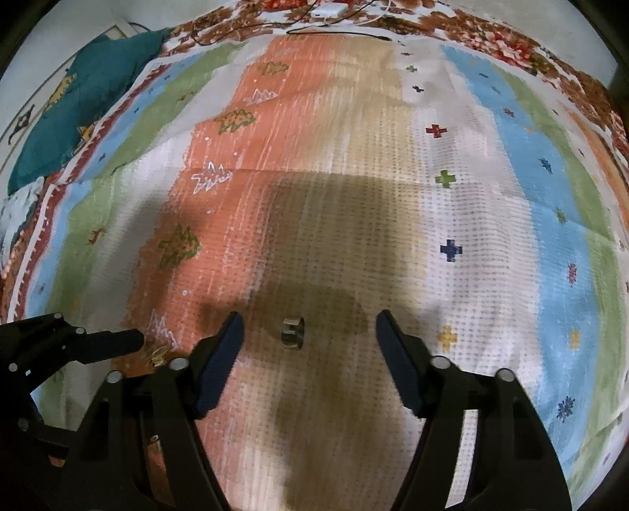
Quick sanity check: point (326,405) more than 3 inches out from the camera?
Yes.
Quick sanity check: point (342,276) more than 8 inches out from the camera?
No.
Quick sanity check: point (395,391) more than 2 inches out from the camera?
Yes.
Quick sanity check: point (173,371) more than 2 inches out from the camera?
Yes.
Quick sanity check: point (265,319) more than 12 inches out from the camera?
No.
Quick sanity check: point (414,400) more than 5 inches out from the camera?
No.
